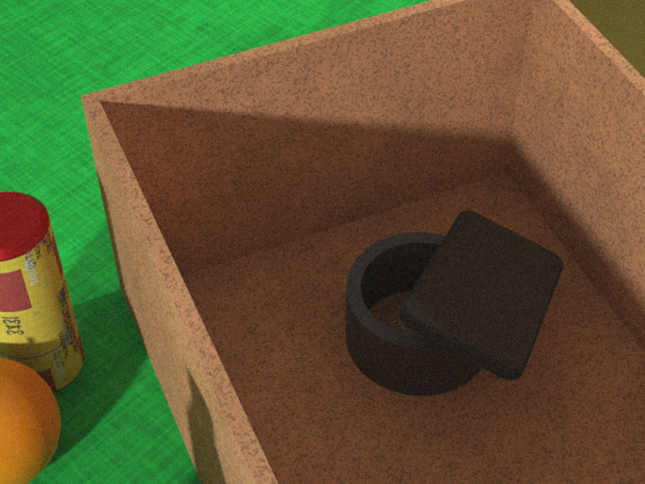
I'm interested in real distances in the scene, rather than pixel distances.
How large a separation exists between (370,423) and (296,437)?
4.6cm

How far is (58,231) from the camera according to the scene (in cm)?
82.5

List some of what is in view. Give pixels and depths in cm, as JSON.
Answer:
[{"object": "can", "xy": [35, 294], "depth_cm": 66.2}]

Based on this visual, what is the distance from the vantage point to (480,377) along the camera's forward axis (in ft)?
2.407

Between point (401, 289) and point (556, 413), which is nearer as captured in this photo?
point (556, 413)

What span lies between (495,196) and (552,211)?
0.163 feet

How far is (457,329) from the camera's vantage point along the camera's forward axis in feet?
2.107

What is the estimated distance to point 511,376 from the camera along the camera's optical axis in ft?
2.071

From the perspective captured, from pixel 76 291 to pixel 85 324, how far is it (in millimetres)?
30

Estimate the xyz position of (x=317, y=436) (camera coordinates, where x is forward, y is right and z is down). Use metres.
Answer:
(0.705, -0.003, 0.117)

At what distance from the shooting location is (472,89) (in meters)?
0.781

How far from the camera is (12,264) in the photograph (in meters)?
0.637

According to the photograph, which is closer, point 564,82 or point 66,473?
point 66,473

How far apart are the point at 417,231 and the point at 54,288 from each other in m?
0.267

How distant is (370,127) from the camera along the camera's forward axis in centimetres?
76.6

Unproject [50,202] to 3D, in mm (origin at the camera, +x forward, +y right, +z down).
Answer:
(844, -196, -28)

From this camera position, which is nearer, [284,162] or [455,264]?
[455,264]

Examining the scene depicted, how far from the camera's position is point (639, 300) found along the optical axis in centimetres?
73.4
